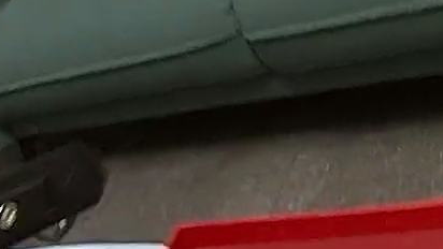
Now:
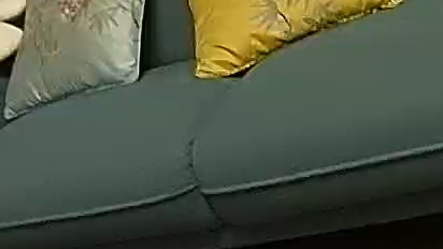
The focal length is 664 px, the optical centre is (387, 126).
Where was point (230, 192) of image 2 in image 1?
[275, 38]
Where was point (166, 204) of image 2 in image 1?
[204, 52]
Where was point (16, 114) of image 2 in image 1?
out of view
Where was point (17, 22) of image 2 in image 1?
out of view
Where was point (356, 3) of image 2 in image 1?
out of view
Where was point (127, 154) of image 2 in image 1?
out of view
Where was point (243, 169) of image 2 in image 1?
[289, 11]
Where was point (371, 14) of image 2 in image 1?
out of view
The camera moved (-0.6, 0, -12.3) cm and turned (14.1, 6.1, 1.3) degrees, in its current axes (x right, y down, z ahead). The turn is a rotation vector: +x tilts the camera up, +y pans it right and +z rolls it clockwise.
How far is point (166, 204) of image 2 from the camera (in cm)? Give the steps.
Same point in image 1: (204, 52)
Lens distortion: too large to triangulate
Depth ~ 101.2 cm
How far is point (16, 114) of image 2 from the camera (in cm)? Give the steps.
Same point in image 1: out of view, so can't triangulate
Depth ~ 139.0 cm
